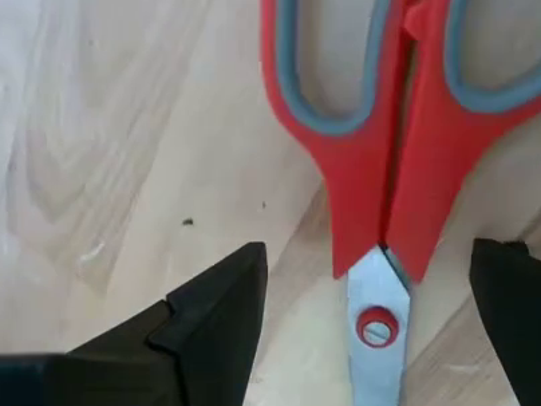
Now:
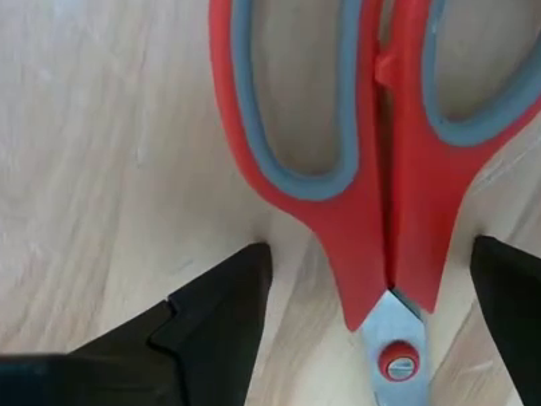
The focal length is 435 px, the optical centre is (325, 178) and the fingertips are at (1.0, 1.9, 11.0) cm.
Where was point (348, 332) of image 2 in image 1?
[334, 280]
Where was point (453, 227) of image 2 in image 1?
[455, 198]
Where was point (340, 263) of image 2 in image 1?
[339, 206]
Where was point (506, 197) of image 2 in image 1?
[523, 192]
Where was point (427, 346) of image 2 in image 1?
[410, 320]
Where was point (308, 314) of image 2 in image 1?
[305, 256]
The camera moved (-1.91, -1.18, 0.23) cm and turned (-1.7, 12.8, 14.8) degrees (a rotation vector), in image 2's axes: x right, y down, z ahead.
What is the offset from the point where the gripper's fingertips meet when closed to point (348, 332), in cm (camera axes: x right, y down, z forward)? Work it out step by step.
Match in image 1: (334, 280)
Lens distortion: small
Corrected for the turn = (334, 280) rotated by (1.7, -12.8, -14.8) degrees = (262, 275)
Disparity in x = 262 − 348 = -86 px
Pixels from centre = 262 − 325 = -63 px
Depth = (focal length × move right − pixels from centre × move ahead) / disparity = (435 × (-1.91) − (-63) × 0.23) / (-86) = (-830.85 − (-14.49)) / (-86) = -816.36 / (-86) = 9.5 cm
Right of the camera = (x − centre x) × depth / focal length = (348 − 325) × 9.5 / 435 = 0.5 cm
Down from the camera = (y − centre y) × depth / focal length = (332 − 178) × 9.5 / 435 = 3.4 cm
Offset = (right, down, depth) − fingertips = (0.5, 3.4, 9.5) − (1.0, 1.9, 11.0) = (-0.5, 1.5, -1.5) cm
If I closed now, would that point be between the fingertips? yes
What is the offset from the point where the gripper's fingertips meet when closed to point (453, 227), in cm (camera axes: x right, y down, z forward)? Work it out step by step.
Match in image 1: (455, 198)
Lens distortion: small
Corrected for the turn = (455, 198) rotated by (1.7, -12.8, -14.8) degrees = (354, 164)
Disparity in x = 354 − 453 = -99 px
Pixels from centre = 354 − 325 = 29 px
Depth = (focal length × move right − pixels from centre × move ahead) / disparity = (435 × (-1.91) − 29 × 0.23) / (-99) = (-830.85 − 6.67) / (-99) = -837.52 / (-99) = 8.5 cm
Right of the camera = (x − centre x) × depth / focal length = (453 − 325) × 8.5 / 435 = 2.5 cm
Down from the camera = (y − centre y) × depth / focal length = (227 − 178) × 8.5 / 435 = 1.0 cm
Offset = (right, down, depth) − fingertips = (2.5, 1.0, 8.5) − (1.0, 1.9, 11.0) = (1.5, -0.9, -2.5) cm
If I closed now, would that point be between the fingertips? maybe
